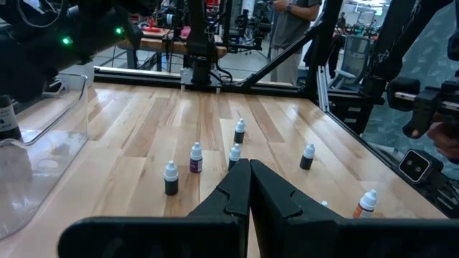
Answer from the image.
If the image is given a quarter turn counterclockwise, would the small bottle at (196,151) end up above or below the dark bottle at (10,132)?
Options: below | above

above

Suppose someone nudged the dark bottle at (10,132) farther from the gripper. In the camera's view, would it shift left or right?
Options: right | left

left

